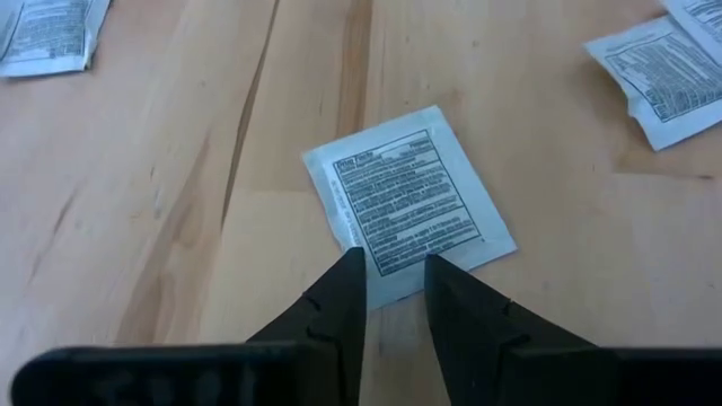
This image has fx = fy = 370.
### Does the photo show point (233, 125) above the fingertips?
yes

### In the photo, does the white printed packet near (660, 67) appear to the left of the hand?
no

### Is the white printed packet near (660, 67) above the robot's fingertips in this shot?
yes

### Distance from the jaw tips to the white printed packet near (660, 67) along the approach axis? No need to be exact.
5 centimetres

